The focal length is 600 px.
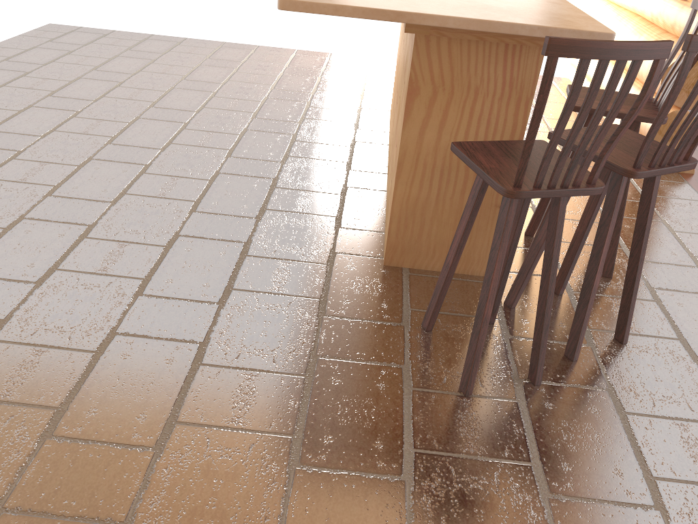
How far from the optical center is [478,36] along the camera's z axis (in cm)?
233

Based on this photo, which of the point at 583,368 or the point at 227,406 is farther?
the point at 583,368

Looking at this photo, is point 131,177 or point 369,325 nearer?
point 369,325

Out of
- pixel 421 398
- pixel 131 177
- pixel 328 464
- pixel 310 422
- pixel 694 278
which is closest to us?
pixel 328 464

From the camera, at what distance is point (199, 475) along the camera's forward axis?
190cm

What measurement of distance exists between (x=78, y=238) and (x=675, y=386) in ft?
9.25

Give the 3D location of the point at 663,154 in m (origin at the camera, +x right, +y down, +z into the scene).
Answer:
(1.19, -0.41, 2.28)

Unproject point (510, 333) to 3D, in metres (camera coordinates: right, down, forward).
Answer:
(0.71, 0.31, 2.67)

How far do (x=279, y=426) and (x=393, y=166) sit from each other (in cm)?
159

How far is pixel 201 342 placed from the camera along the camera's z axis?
244 cm

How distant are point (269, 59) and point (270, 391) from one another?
4912 millimetres

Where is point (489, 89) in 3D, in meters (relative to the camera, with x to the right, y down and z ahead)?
(0.60, -0.73, 2.57)

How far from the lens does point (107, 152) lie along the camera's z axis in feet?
13.0

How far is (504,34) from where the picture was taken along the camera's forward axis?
7.61 ft

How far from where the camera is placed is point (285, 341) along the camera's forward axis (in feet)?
8.18

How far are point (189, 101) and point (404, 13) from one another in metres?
3.26

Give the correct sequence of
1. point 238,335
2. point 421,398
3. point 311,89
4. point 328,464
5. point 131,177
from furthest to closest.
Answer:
1. point 311,89
2. point 131,177
3. point 238,335
4. point 421,398
5. point 328,464

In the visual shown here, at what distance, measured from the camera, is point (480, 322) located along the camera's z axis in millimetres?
2190

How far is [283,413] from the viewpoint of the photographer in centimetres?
215

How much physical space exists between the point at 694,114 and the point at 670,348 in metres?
1.12

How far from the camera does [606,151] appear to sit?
1.90m

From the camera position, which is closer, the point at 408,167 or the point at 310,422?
the point at 310,422

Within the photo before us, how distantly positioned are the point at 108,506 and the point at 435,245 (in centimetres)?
184
